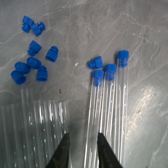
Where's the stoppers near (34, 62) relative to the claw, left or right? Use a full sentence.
Compared with the jaws, the stoppers near (34, 62) is off to the left.
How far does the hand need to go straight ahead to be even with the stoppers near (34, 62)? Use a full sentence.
Counting only the direction the gripper points, the stoppers near (34, 62) is ahead of the jaw tips by 8.2 cm.
